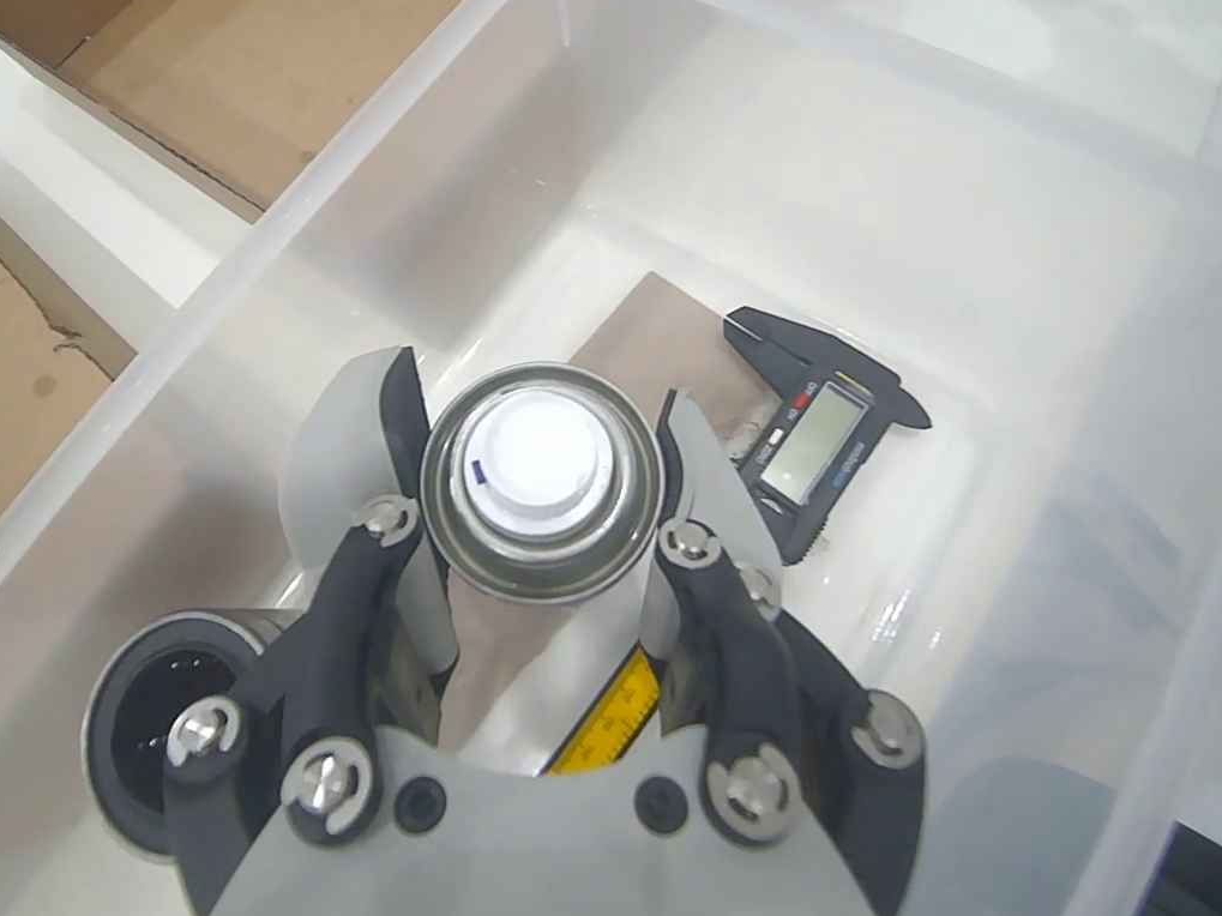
If you cropped inward from the left edge of this photo, which would be cut off first, the black digital caliper located at <842, 398> or the metal can located at <543, 472>?
A. the metal can
B. the black digital caliper
Answer: A
Dragging the mouse pointer from the metal can located at <543, 472> to the black digital caliper located at <842, 398> in this image, which way would it move, right or left?
A. right
B. left
Answer: A
Suppose a sound pulse were emitted from the camera. Which would it hit later, the black digital caliper located at <842, 398> or the metal can located at <543, 472>?
A. the metal can
B. the black digital caliper
Answer: B
If a grayscale depth render shows close things white and distant things black, which would be blacker, the metal can located at <543, 472> or the black digital caliper located at <842, 398>?
A. the black digital caliper
B. the metal can
Answer: A
